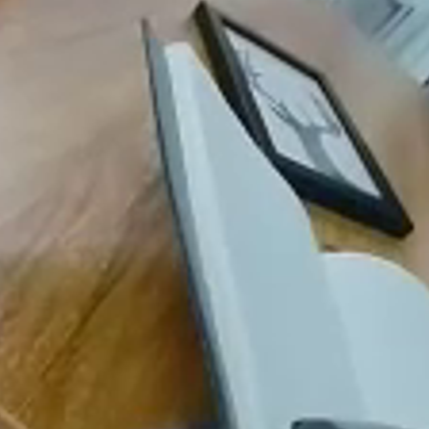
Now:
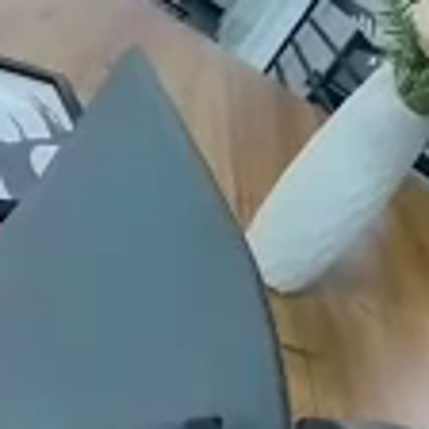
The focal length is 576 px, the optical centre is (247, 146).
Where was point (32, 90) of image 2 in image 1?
[303, 81]
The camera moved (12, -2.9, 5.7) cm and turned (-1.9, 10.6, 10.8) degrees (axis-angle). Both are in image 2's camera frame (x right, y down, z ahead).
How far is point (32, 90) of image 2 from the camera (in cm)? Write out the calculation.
Match in image 1: (303, 81)
Lens distortion: too large to triangulate
Estimated depth ≈ 45.9 cm
